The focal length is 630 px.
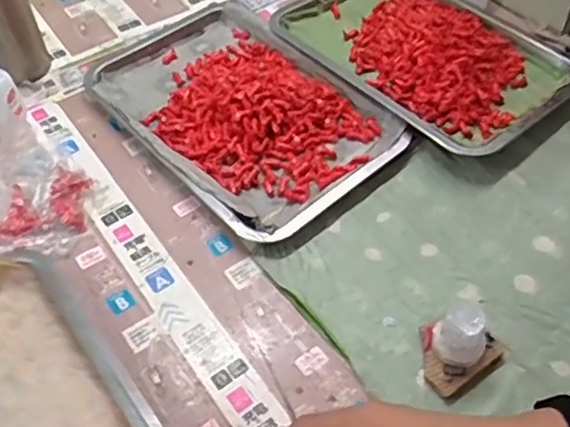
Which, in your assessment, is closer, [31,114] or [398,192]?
[398,192]

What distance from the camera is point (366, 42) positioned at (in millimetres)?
667

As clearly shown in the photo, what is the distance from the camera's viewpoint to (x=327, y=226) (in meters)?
0.56

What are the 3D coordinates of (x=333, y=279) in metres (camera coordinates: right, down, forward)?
(0.041, 0.055, 0.527)

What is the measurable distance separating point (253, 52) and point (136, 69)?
12.8 centimetres

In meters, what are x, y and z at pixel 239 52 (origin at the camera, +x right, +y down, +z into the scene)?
(-0.050, -0.176, 0.687)

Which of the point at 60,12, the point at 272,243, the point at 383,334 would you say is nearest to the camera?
the point at 383,334

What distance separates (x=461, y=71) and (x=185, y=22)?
32.2cm

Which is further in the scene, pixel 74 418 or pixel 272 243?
pixel 272 243

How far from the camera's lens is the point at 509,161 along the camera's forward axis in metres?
0.59

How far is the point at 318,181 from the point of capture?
582 millimetres

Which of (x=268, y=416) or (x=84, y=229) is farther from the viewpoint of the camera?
(x=84, y=229)

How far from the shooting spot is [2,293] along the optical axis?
510 millimetres

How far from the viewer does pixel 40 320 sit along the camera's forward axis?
49.3 cm

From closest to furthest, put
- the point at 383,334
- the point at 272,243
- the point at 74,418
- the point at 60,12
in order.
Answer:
the point at 74,418, the point at 383,334, the point at 272,243, the point at 60,12

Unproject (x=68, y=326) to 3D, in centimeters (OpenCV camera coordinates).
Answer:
(-16.3, 8.4, 48.0)

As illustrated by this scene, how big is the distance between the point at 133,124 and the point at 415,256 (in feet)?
0.98

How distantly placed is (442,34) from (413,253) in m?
0.25

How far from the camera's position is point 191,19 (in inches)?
28.72

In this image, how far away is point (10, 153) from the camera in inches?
23.30

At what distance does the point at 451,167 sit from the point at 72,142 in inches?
14.60

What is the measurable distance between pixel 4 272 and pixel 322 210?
26.8cm

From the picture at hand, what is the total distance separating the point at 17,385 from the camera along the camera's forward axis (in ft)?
1.54
